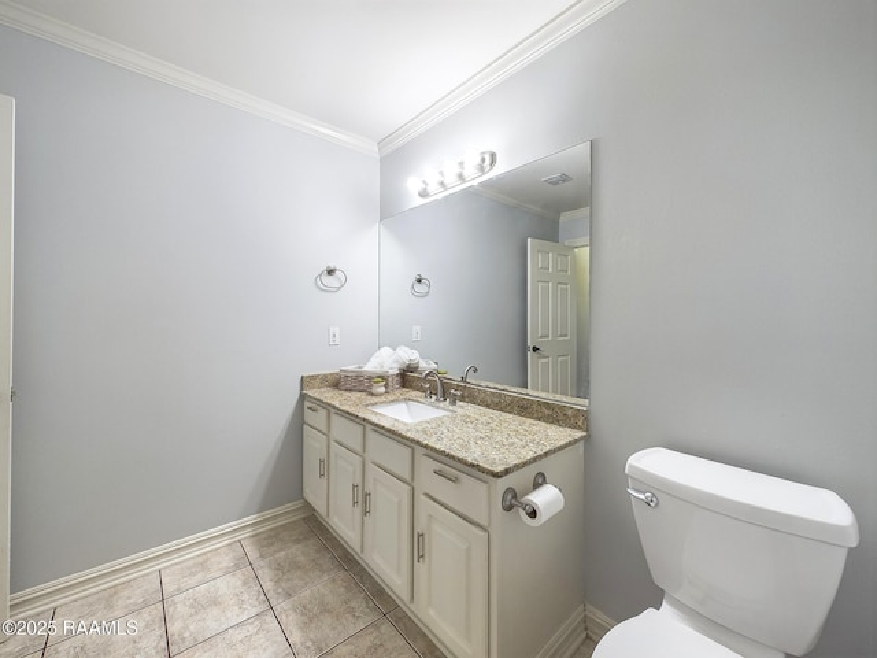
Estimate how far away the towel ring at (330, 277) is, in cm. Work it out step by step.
Edges: (314, 278), (347, 278)
True span ≈ 21.7 cm
Apparent span = 347 - 314 = 33 px
Focal length ≈ 360 px
Depth = focal length × true span / apparent span = 360 × 21.7 / 33 = 236.7 cm
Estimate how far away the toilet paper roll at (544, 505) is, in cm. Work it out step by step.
Edges: (521, 518), (561, 492)
True span ≈ 14.1 cm
Apparent span = √((561 - 521)² + (518 - 492)²) = 48 px
Depth = focal length × true span / apparent span = 360 × 14.1 / 48 = 105.8 cm
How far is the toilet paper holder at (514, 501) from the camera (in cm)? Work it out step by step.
Edges: (542, 472), (529, 517)
True span ≈ 14.2 cm
Apparent span = √((542 - 529)² + (517 - 472)²) = 47 px
Depth = focal length × true span / apparent span = 360 × 14.2 / 47 = 108.8 cm
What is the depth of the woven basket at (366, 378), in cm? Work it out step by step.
Edges: (338, 377), (401, 382)
True span ≈ 38.4 cm
Apparent span = √((401 - 338)² + (382 - 377)²) = 63 px
Depth = focal length × true span / apparent span = 360 × 38.4 / 63 = 219.4 cm
